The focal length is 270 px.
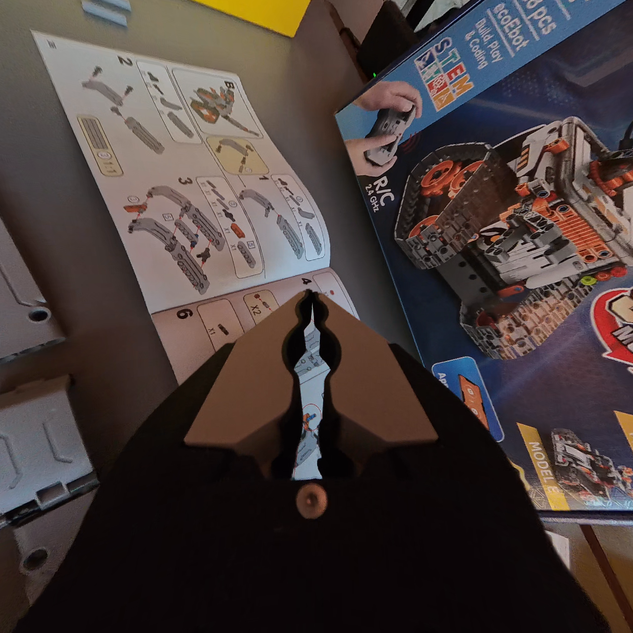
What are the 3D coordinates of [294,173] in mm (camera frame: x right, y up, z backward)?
(-17, 109, -203)

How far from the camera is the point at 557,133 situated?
15.2cm

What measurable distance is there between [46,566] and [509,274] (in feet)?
0.80

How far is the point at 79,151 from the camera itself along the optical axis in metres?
0.14

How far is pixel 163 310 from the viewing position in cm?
13.8

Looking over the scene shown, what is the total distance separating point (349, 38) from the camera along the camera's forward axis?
33.7cm

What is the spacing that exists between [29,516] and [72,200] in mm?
138

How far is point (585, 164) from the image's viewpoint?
0.15m

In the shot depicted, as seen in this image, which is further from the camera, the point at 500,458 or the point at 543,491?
the point at 543,491

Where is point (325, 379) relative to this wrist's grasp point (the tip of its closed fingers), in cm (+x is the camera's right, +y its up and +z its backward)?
(0.7, -5.3, -1.6)

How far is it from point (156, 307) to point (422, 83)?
0.765 ft

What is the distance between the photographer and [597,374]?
14.0 centimetres

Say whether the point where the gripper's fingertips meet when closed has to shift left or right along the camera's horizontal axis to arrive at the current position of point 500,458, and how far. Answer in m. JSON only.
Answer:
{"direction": "right", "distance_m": 0.044}

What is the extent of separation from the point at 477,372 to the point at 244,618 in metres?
0.17

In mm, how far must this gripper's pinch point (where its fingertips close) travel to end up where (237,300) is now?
45

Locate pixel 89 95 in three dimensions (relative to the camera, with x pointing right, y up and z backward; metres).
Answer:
(-0.133, 0.129, -0.155)

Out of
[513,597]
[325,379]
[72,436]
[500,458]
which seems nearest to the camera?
[513,597]

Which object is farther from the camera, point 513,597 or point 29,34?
point 29,34

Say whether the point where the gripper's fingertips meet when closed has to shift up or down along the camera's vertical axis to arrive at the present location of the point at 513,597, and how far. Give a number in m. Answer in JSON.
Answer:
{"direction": "down", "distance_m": 0.055}

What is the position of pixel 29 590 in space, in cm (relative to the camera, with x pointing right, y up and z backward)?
(-9.3, -8.9, -8.6)

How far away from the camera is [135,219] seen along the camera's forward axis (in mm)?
133

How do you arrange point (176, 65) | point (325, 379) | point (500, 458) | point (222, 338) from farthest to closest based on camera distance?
1. point (176, 65)
2. point (325, 379)
3. point (222, 338)
4. point (500, 458)

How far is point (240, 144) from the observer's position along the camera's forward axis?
0.20 metres

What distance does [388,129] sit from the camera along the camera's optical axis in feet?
0.66

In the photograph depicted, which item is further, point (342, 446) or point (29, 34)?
point (29, 34)

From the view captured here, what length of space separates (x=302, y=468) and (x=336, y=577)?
0.380ft

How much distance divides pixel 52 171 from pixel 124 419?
0.428 feet
